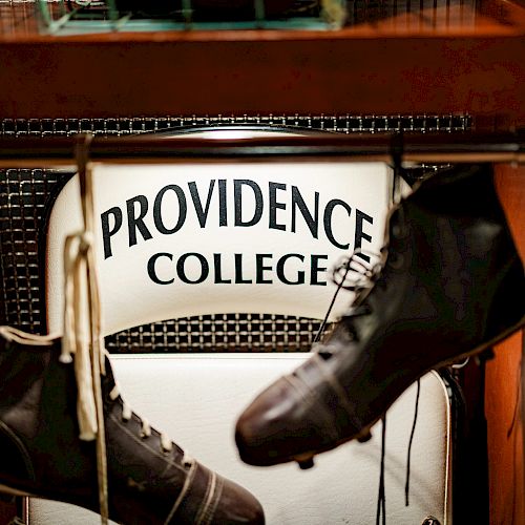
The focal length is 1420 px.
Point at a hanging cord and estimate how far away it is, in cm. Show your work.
Location: (410, 447)
Edge pixels: (404, 505), (419, 379)
Size in pixels = sqrt((419 - 404)^2 + (505 - 379)^2) = 127 px
True size: about 11.5 cm
Distance = focal length * true size / size in pixels = 1420 * 11.5 / 127 = 128.6 cm
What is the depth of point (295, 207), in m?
1.486
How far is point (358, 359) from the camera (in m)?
1.172
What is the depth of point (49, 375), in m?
1.191
